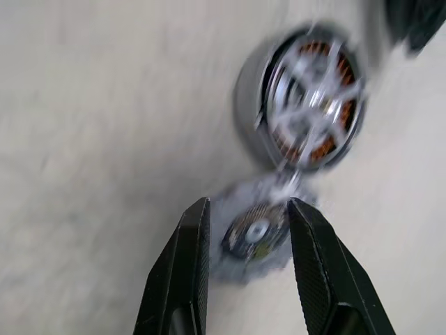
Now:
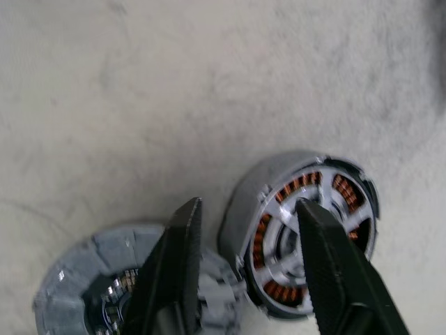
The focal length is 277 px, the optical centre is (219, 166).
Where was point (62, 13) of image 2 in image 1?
out of view
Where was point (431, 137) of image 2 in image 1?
[373, 94]
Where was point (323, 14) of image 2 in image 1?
out of view
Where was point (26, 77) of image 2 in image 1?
out of view
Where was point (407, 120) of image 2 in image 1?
hidden
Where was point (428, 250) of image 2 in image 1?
[377, 194]
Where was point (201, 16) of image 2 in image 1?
out of view
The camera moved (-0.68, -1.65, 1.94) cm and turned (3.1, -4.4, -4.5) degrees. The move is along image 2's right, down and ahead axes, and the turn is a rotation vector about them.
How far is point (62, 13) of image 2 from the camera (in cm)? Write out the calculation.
Match in image 1: out of view, so can't triangulate
Depth ~ 10.7 cm
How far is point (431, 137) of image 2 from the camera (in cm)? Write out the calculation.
Match in image 1: (373, 94)
Lens distortion: small
Without the rotation = (373, 94) rotated by (-3.1, 4.4, 4.5) degrees = (405, 120)
Shift in x = 405 - 431 = -26 px
Pixels from centre = 405 - 219 = 186 px
Depth = (focal length * move right - pixels from centre * move ahead) / shift = (277 * (-0.68) - 186 * 1.94) / (-26) = (-188.36 - 360.84) / (-26) = -549.2 / (-26) = 21.1 cm
